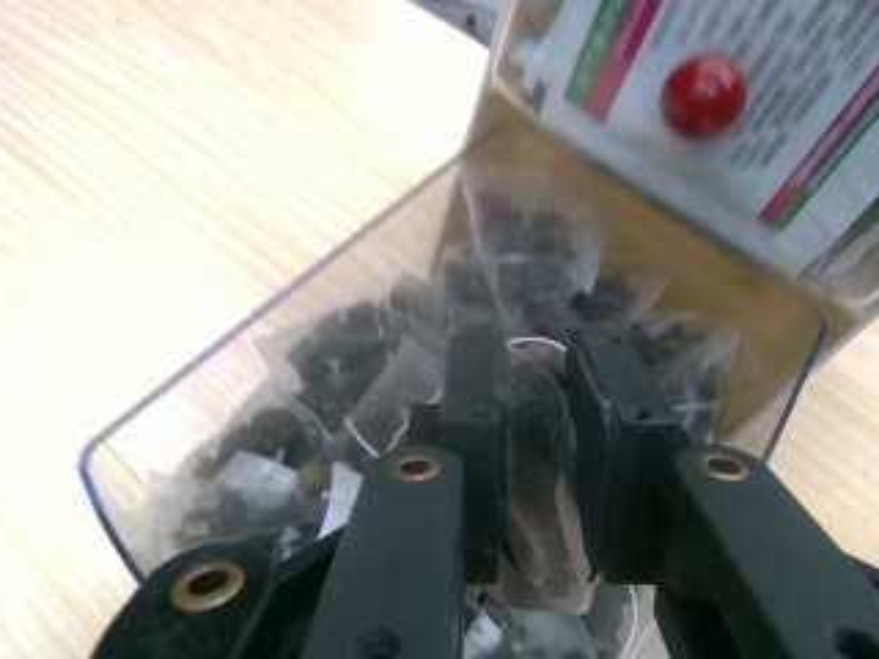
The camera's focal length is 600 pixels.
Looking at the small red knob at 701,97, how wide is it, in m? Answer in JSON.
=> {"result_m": 0.016}
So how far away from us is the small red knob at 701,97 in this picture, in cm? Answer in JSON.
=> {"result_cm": 12.2}
